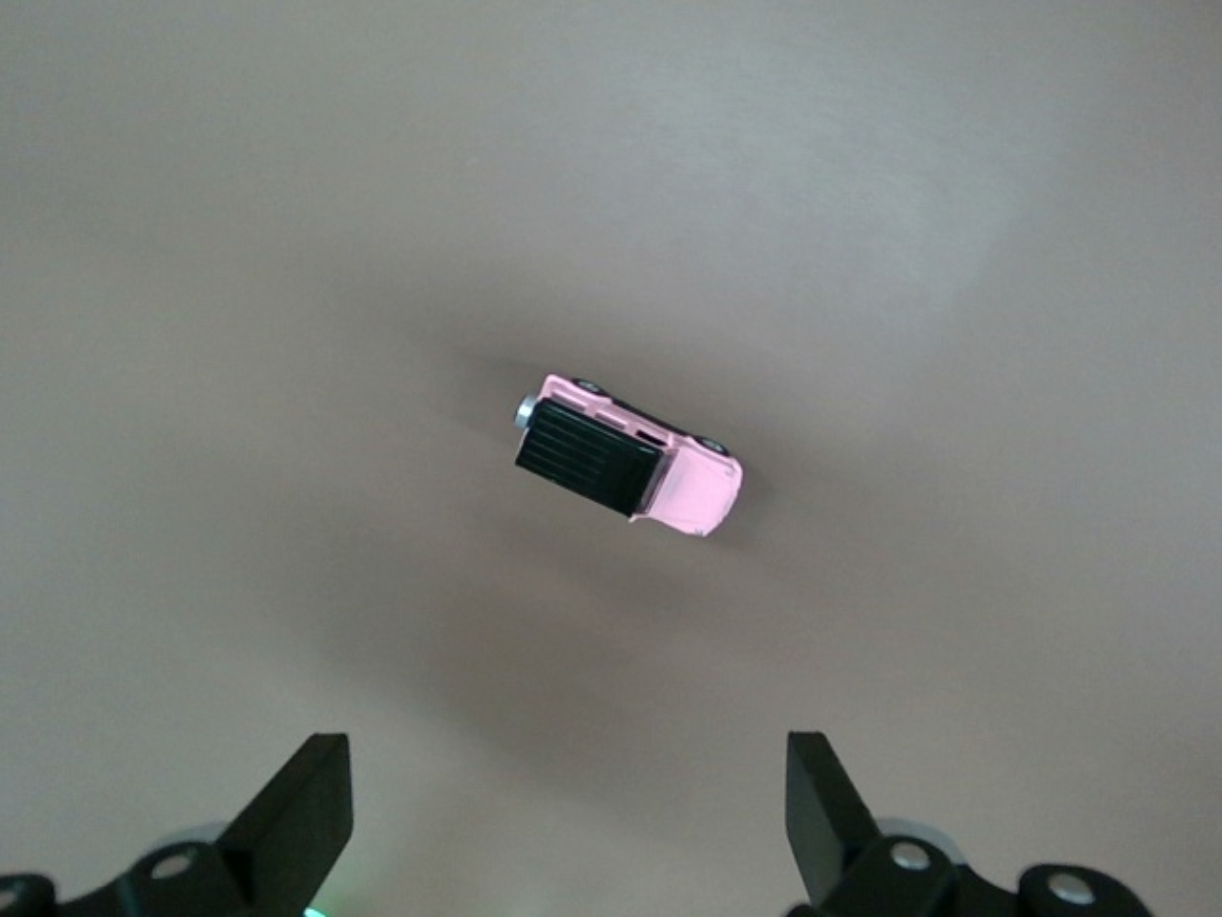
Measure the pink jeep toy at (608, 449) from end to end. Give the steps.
Actual span ≈ 13.0 cm
Endpoints: (518, 407), (731, 507)
Span in the image = sqrt((731 - 518)^2 + (507 - 407)^2) = 235 px
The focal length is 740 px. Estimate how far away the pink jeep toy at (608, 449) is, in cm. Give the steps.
Distance from the camera = focal length * actual span / span in the image = 740 * 13.0 / 235 = 40.9 cm
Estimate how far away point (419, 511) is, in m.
0.472
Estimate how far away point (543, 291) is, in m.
0.426
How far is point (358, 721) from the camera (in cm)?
52.2
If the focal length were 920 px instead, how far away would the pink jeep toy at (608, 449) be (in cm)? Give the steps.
Distance from the camera = focal length * actual span / span in the image = 920 * 13.0 / 235 = 50.9 cm
